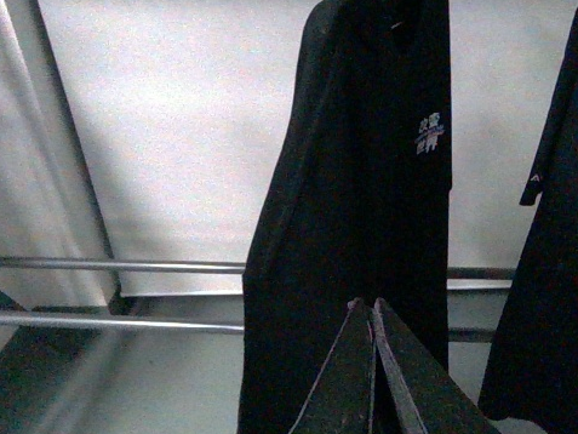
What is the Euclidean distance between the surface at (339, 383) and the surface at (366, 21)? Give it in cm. About 19.8 cm.
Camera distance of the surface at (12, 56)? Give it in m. About 1.105 m.
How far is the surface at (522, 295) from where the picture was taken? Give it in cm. About 71.9 cm.
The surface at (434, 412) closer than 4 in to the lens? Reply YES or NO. YES.
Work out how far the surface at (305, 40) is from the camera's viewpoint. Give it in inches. About 9.0 in.
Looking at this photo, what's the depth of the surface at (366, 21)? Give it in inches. About 9.0 in.
